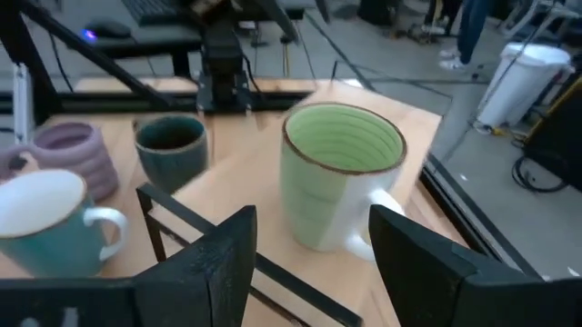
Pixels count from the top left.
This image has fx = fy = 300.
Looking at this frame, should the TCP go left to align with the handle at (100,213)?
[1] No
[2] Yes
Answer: 2
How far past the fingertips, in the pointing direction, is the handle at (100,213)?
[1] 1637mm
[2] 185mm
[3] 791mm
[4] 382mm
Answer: 2
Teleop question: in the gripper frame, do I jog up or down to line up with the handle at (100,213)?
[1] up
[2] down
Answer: 2
